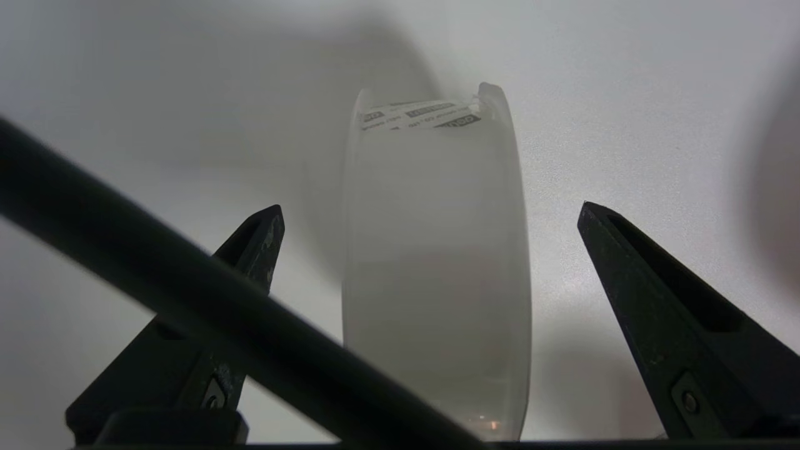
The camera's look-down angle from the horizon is 75°.
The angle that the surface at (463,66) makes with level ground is 0°.
